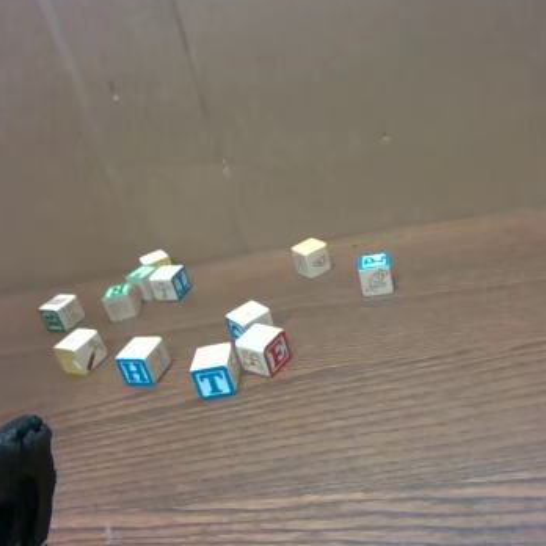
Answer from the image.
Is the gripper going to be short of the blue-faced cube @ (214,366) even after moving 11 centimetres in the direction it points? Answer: yes
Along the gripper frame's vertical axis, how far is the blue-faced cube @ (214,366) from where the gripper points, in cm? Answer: The gripper should go 16.6 centimetres down.
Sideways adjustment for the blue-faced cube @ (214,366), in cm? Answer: Around 8.3 centimetres left.
